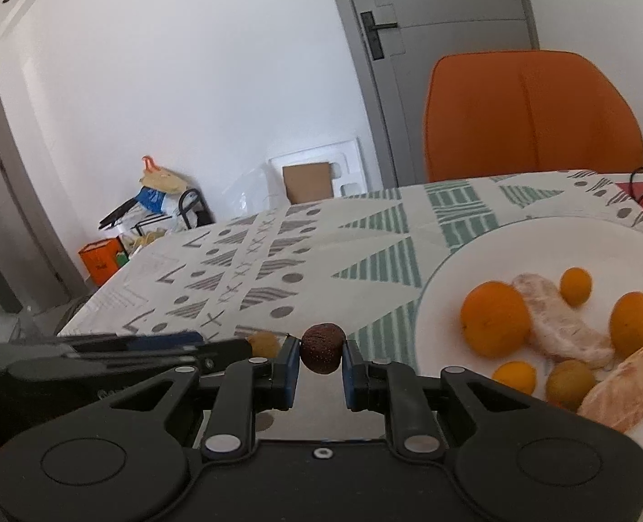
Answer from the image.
Input: camera to the dark brown rough-skinned fruit @ [321, 348] distance pls
(in m)
Output: ~0.13 m
Input: What depth does the camera see the white plate @ [518, 247] at? (in m)
Output: ~0.21 m
Input: Find the distance between the surface at [520, 155] and the camera. (in m)
Output: ~0.55 m
Input: Which one is deeper in the image, the surface at [125, 216] or the surface at [307, 223]?
Output: The surface at [125, 216]
Input: How far back from the lens is the surface at [164, 216]? (in m)
Output: ~1.68 m
